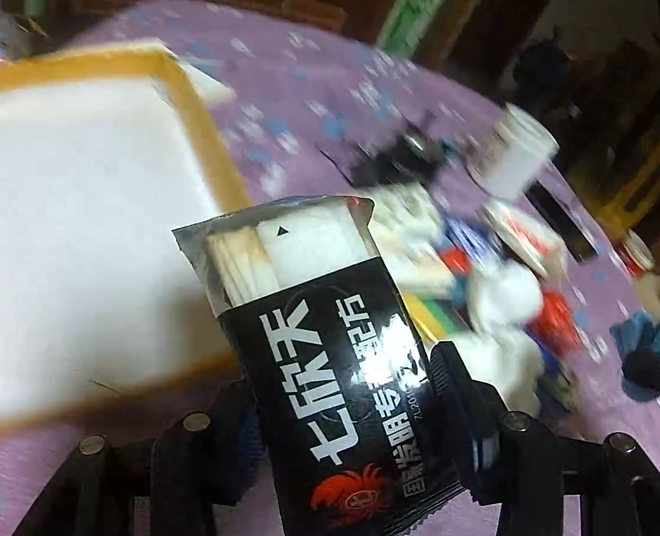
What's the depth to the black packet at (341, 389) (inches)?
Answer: 3.6 inches
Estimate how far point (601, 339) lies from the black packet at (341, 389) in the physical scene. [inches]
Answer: 15.8 inches
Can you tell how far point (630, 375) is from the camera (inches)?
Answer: 5.5 inches
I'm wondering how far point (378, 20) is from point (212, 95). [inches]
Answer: 39.9 inches
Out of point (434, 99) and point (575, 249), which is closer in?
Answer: point (575, 249)
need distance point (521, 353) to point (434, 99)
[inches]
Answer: 22.0 inches
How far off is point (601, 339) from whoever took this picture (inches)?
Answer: 13.5 inches
